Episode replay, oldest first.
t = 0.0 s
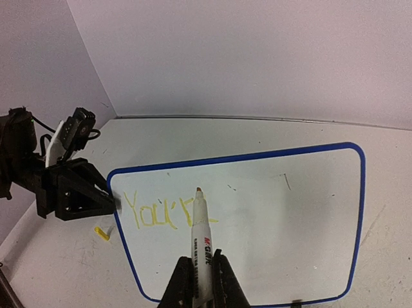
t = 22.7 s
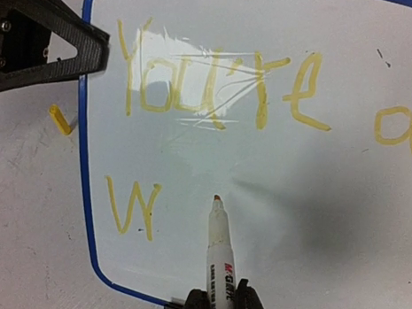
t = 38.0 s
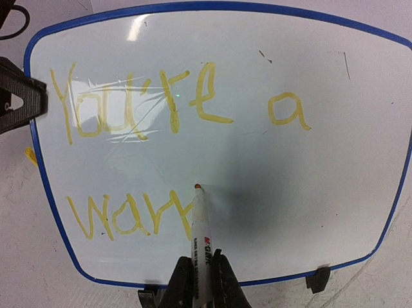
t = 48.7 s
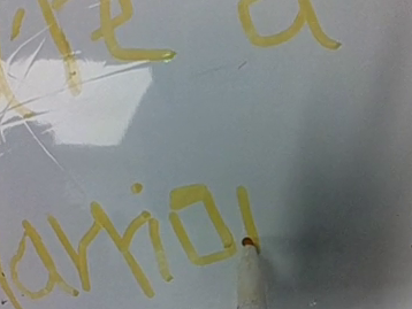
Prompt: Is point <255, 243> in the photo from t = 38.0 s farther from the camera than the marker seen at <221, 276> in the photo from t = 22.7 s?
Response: yes

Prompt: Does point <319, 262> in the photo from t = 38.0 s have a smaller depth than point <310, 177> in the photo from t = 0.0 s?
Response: yes

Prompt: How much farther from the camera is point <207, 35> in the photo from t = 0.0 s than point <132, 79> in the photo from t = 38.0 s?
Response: 428 mm

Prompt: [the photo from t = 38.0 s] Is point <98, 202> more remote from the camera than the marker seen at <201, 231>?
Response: yes

